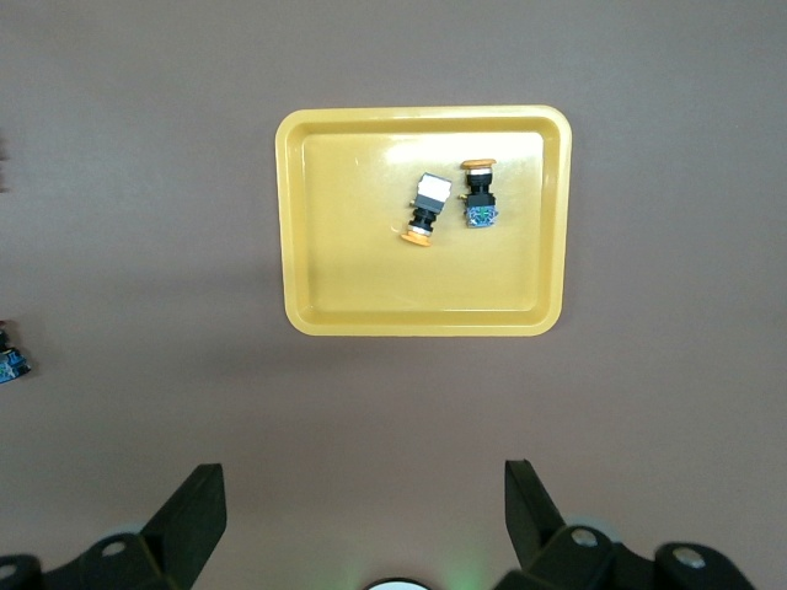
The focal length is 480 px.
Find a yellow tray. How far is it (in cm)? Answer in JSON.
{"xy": [351, 165], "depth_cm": 56.5}
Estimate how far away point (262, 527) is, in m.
0.68
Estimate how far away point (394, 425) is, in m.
0.63
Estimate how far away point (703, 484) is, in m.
0.63
